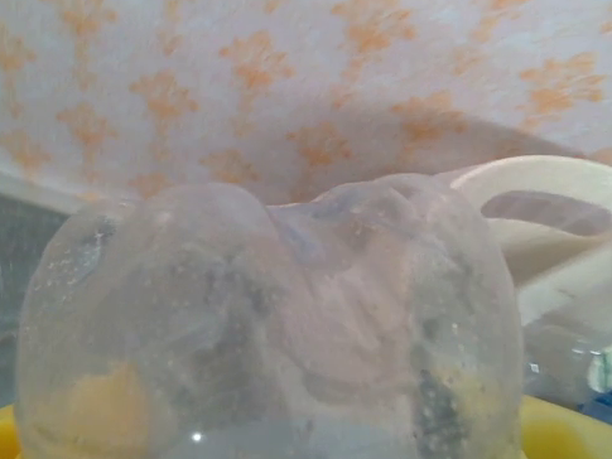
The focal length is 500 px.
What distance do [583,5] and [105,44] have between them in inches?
13.56

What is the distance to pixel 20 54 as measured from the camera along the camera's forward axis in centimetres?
40.6

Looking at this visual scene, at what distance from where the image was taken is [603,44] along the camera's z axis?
0.331m

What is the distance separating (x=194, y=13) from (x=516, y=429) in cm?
35.7

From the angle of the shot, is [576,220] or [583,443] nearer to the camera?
[583,443]

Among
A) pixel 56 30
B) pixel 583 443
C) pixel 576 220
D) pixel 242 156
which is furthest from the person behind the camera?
pixel 242 156

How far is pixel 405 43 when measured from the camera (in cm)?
35.1

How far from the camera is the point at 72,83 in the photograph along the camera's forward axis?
0.422 m

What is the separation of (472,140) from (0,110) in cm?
43.4

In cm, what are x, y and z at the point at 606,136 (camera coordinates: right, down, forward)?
(23.1, -7.1, 38.7)

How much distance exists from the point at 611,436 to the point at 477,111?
35.2cm

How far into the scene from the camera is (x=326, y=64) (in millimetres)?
373

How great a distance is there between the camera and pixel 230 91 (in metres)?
0.405

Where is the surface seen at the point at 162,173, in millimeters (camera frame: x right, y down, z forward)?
(-145, -57, 492)

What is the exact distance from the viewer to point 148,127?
449 mm

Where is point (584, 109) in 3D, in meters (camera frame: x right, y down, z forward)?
(0.206, -0.089, 0.371)

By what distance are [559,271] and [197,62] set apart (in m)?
0.308

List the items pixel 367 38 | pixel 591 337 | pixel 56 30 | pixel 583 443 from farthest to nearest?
pixel 56 30 → pixel 367 38 → pixel 591 337 → pixel 583 443

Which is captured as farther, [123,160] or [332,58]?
[123,160]

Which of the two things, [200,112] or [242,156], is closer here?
[200,112]

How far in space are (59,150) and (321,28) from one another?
0.301 meters

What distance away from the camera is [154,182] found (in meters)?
0.504

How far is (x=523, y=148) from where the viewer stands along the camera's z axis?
1.333ft
